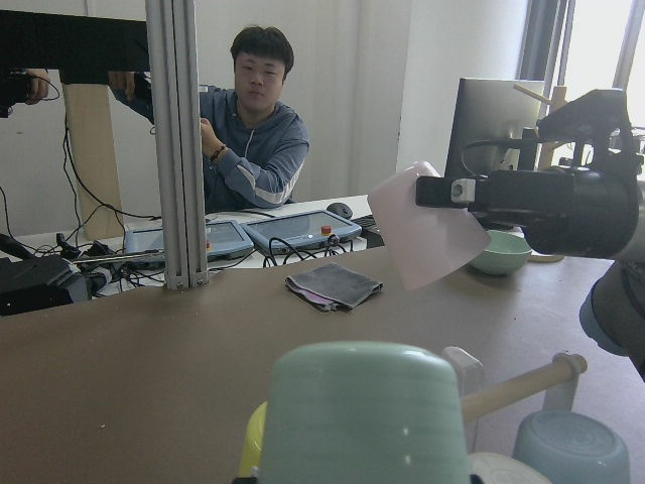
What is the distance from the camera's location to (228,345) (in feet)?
2.057

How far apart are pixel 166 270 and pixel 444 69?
2204 mm

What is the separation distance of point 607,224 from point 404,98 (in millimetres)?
2208

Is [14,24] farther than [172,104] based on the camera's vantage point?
Yes

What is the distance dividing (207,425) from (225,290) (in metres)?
0.312

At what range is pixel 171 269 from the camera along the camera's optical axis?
747mm

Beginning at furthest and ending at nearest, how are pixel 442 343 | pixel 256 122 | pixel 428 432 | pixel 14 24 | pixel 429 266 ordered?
pixel 256 122 > pixel 14 24 > pixel 442 343 > pixel 429 266 > pixel 428 432

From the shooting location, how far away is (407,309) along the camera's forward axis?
0.746 metres

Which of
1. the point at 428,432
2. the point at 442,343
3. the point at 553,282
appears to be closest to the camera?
the point at 428,432

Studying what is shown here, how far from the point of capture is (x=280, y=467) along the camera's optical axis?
0.346 feet

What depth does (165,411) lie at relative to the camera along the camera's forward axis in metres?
0.502

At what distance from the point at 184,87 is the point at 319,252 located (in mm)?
627

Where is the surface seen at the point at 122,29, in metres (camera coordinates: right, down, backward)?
(-0.477, -0.512, -1.113)

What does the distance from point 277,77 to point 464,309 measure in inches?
43.32

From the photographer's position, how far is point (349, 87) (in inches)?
103.17

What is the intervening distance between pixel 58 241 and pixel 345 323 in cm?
69.2

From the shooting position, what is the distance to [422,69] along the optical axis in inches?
95.29

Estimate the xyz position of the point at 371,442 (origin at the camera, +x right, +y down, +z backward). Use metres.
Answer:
(0.010, 0.042, -0.100)

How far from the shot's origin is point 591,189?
13.25 inches

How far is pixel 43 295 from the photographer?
728 millimetres

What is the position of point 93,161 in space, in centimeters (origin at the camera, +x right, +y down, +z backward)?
(-58.1, -21.0, -118.5)

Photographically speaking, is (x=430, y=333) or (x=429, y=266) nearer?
(x=429, y=266)

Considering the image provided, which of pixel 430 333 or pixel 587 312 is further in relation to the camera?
pixel 430 333
